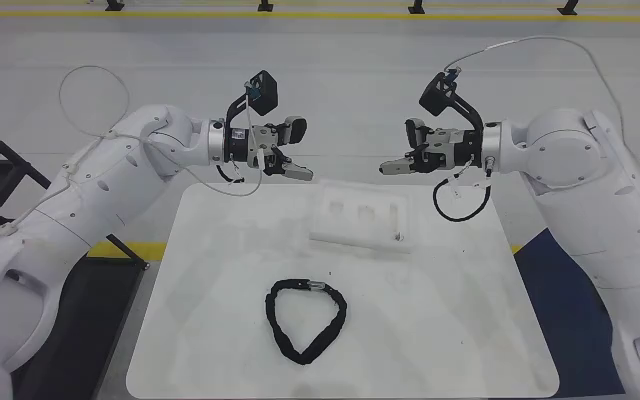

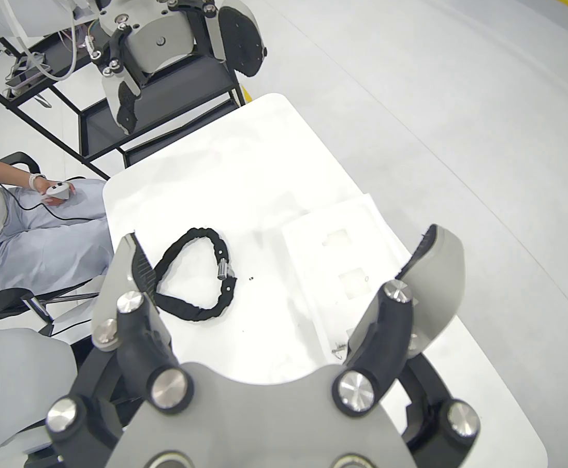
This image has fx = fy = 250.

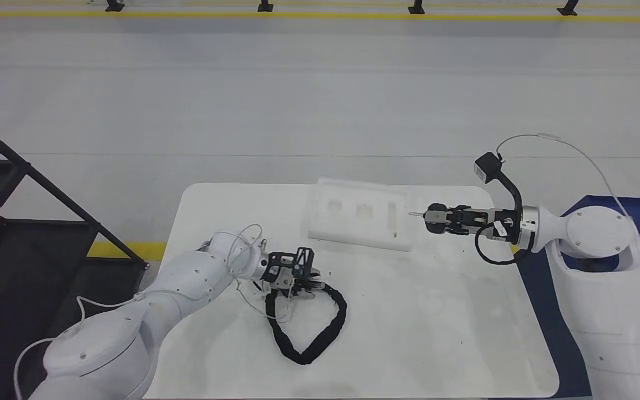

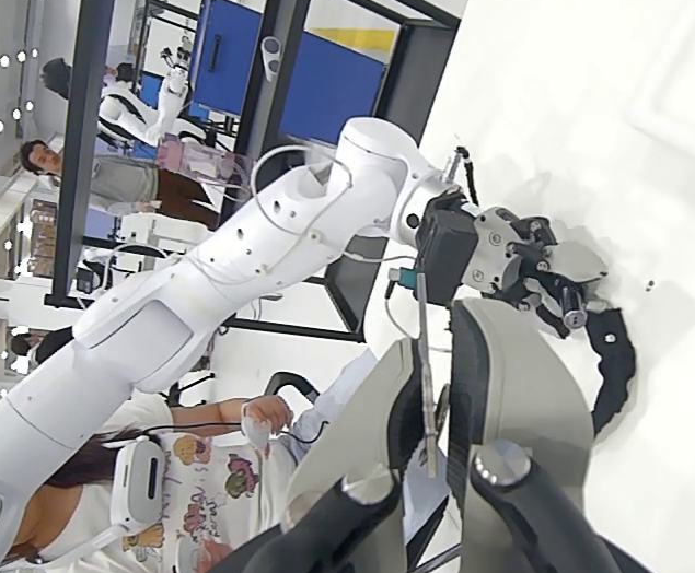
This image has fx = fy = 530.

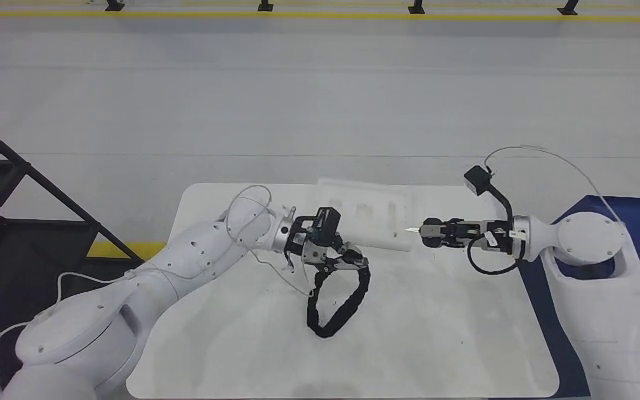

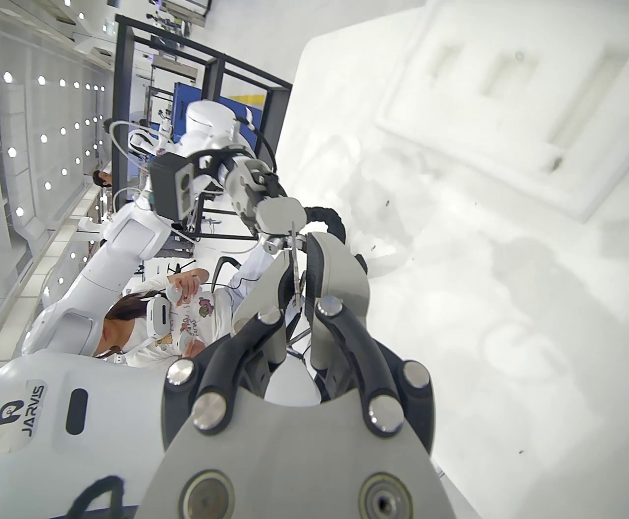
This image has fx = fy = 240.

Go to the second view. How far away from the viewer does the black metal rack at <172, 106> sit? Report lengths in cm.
~99.9 cm

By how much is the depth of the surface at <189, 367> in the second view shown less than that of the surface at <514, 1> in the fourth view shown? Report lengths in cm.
56.3 cm

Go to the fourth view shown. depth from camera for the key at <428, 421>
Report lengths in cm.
~11.2 cm

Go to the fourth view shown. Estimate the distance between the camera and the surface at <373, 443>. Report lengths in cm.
~9.8 cm

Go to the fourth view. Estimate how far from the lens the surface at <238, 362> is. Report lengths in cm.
~418.2 cm

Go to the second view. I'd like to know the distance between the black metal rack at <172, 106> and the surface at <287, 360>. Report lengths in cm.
~106.3 cm

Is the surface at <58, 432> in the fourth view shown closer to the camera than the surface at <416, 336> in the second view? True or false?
False

